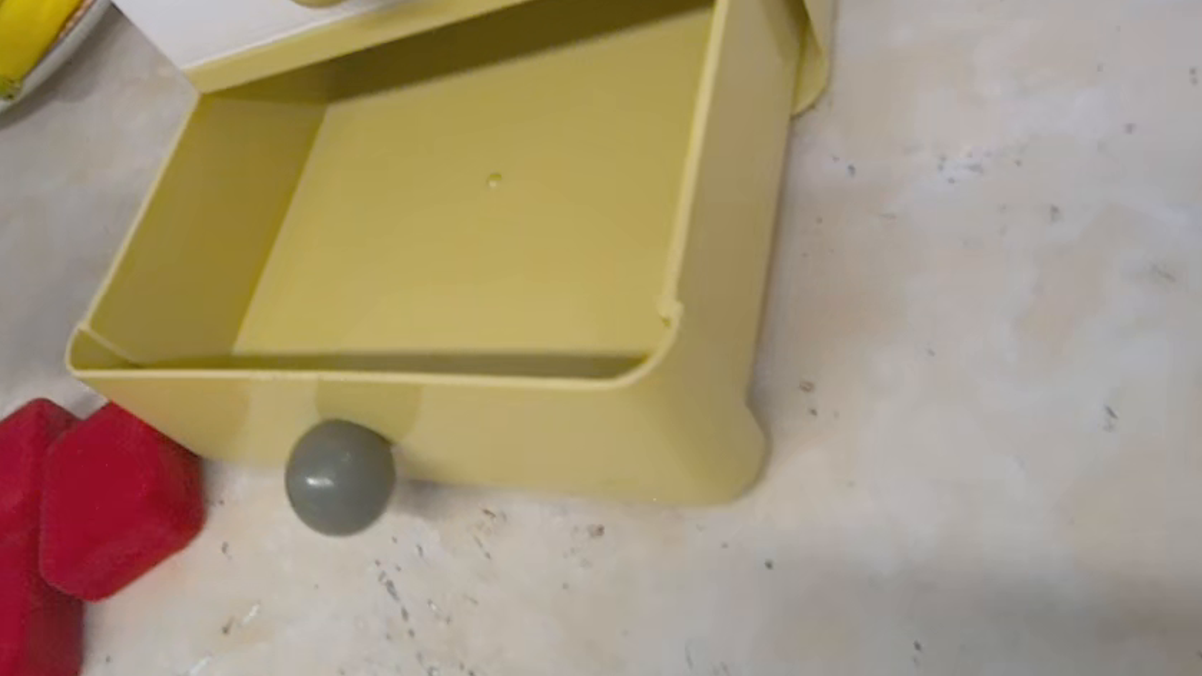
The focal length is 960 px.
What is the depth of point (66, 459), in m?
0.330
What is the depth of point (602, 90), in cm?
30.7
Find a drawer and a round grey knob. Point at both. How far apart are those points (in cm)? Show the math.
Drawer: pixel (454, 234), depth: about 31.0 cm
Round grey knob: pixel (340, 461), depth: about 23.9 cm
Difference across the image: about 6.3 cm
Depth difference = 31.0 - 23.9 = 7.1 cm
Total distance = sqrt(difference across the image^2 + depth difference^2) = sqrt(6.3^2 + 7.1^2) = 9.5 cm
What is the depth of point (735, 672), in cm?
20.5
